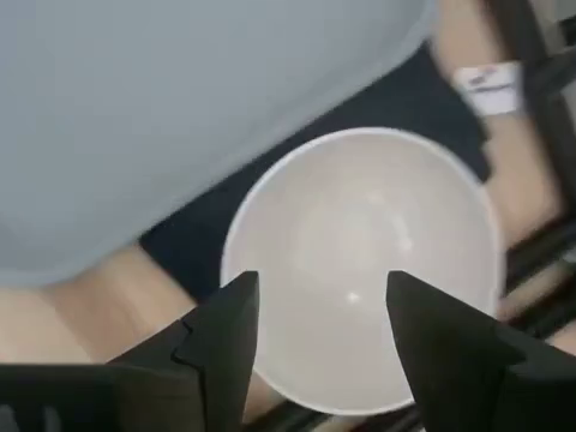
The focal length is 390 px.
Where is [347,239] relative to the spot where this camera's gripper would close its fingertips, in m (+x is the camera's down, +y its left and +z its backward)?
(-0.003, -0.031, -0.164)

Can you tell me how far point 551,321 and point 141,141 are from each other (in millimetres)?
326

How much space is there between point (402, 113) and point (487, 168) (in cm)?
8.3

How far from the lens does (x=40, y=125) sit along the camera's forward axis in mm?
226

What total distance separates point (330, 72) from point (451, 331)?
215 mm

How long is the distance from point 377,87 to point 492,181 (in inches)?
4.71

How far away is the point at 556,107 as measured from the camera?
27.8 centimetres

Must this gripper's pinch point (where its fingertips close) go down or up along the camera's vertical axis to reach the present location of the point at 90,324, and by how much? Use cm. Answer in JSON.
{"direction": "down", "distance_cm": 5.0}

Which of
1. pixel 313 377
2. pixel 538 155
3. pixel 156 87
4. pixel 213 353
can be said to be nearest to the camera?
pixel 213 353

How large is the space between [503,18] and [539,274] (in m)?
0.19

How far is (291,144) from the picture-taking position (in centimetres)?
24.2

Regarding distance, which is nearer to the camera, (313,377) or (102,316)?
(313,377)

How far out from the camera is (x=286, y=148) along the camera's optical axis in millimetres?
241

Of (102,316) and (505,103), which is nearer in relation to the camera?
(102,316)

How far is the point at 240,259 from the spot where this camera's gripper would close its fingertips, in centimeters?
9.4

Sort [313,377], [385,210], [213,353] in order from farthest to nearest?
1. [385,210]
2. [313,377]
3. [213,353]

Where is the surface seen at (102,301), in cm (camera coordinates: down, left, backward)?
(5.5, 11.8, -24.6)

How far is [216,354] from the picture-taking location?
63 mm

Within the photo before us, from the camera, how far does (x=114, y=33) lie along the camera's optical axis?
9.03 inches

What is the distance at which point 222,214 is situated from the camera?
0.25 meters

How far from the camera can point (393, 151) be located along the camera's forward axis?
8.45 inches

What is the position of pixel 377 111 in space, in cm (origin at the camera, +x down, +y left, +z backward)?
(-6.9, -5.8, -25.6)

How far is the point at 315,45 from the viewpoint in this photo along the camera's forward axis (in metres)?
0.25

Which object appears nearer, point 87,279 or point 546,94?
point 87,279

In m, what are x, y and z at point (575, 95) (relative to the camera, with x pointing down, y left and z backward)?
(-0.084, -0.200, -0.271)

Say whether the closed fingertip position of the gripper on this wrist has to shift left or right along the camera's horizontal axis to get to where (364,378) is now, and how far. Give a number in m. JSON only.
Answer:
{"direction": "right", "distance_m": 0.031}

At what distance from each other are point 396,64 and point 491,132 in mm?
99
